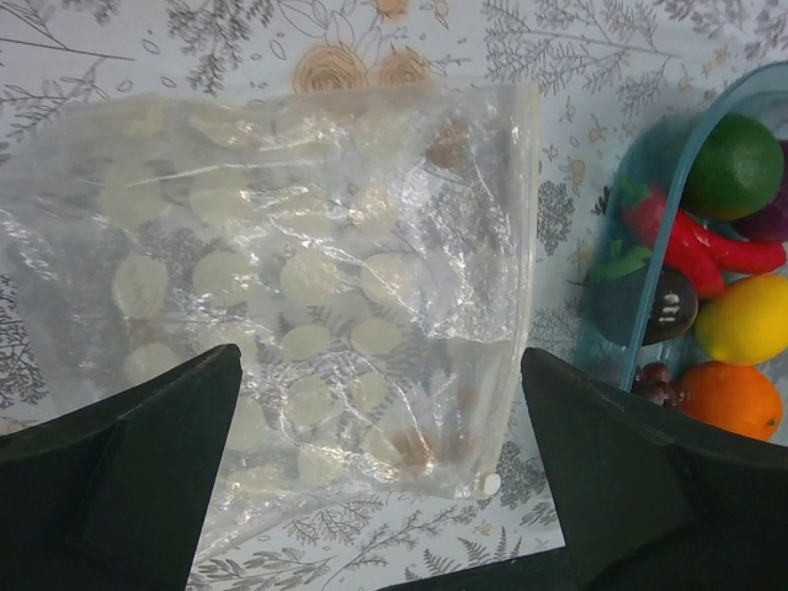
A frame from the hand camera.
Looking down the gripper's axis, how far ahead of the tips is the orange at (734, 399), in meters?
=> 0.10
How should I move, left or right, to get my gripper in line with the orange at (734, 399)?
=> right
